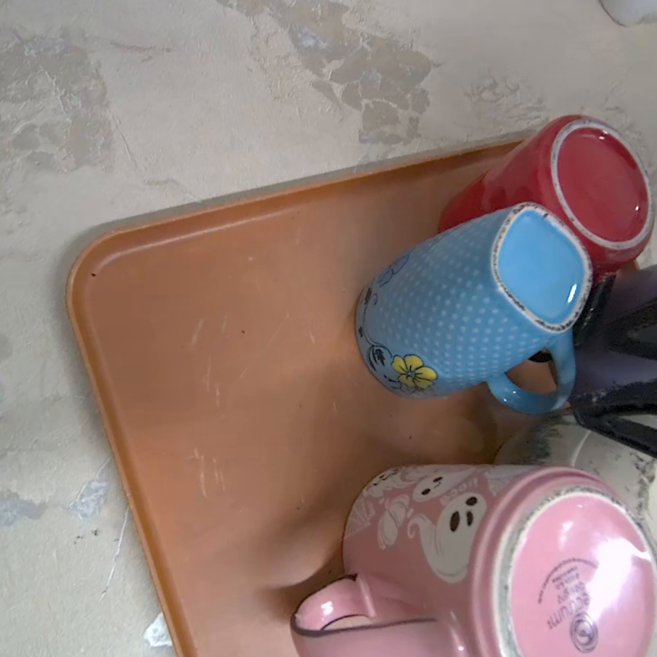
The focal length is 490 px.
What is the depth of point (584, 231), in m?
0.245
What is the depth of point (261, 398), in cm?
26.9
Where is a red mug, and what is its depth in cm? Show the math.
Pixel: (573, 169)
Endpoints: (493, 167), (653, 215)
Size in the image = √((653 - 493)² + (215 - 167)²) = 167 px
Real size ≈ 8.7 cm
Depth = focal length · real size / size in the image = 490 · 8.7 / 167 = 25.5 cm
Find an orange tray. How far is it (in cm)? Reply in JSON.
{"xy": [254, 426], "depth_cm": 26.5}
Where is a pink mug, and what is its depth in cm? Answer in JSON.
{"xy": [501, 565], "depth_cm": 16.4}
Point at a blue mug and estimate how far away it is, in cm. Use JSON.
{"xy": [477, 299], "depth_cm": 21.0}
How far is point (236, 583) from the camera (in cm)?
24.9
